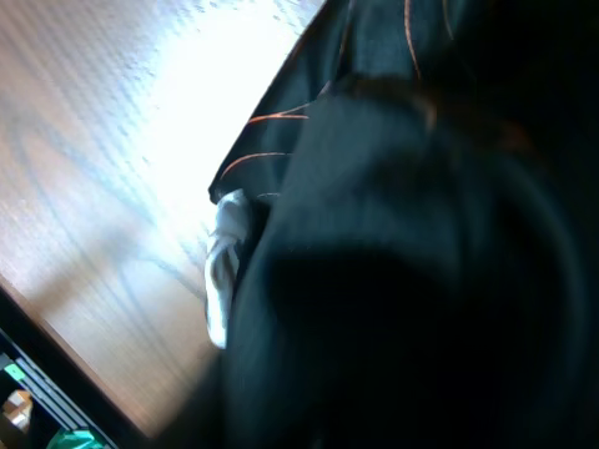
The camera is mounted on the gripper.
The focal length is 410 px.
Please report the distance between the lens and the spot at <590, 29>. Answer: 11.3 cm, roughly.
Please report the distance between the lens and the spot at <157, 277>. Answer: 23.9 cm, roughly.
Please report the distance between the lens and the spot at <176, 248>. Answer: 22.1 cm, roughly.
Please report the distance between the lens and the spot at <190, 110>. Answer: 17.4 cm, roughly.
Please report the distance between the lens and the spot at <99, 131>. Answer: 19.7 cm, roughly.
